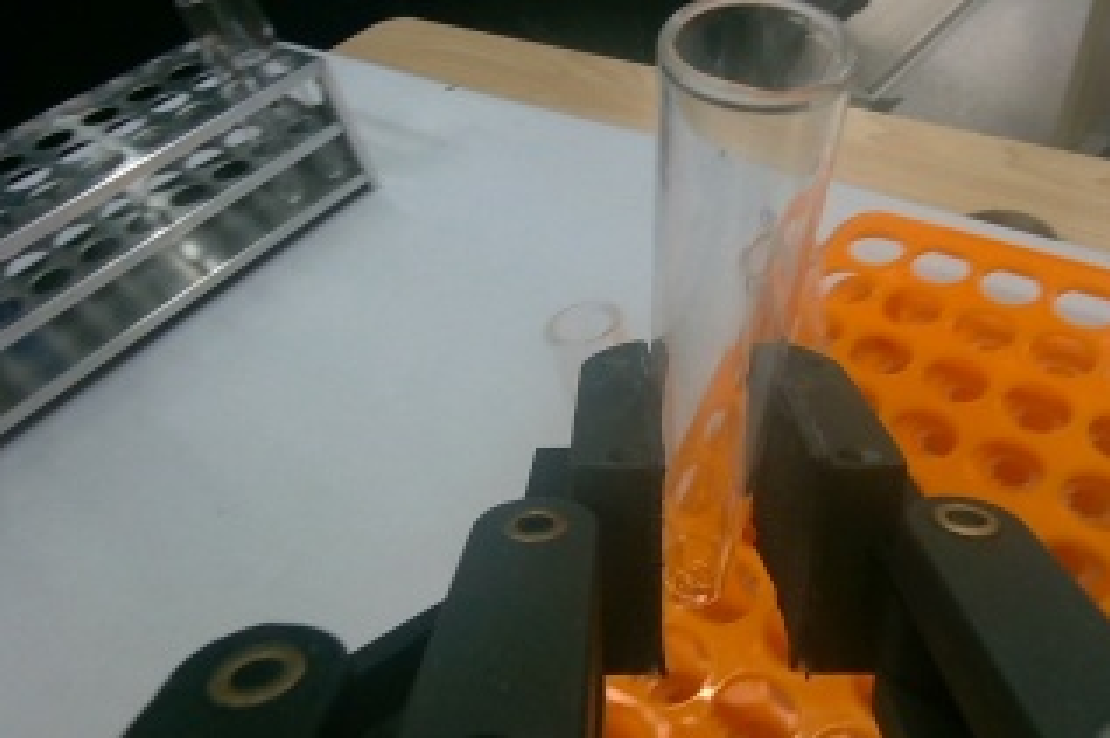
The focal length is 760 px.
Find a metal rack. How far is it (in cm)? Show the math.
Location: (92, 218)
Endpoints: (18, 131), (157, 324)
Apparent size = sqrt((157 - 18)**2 + (324 - 131)**2) = 238 px
True size ~ 11.2 cm
Depth = focal length * true size / apparent size = 760 * 11.2 / 238 = 35.8 cm
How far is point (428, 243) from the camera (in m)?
0.381
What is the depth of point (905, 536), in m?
0.074
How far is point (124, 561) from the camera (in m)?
0.277
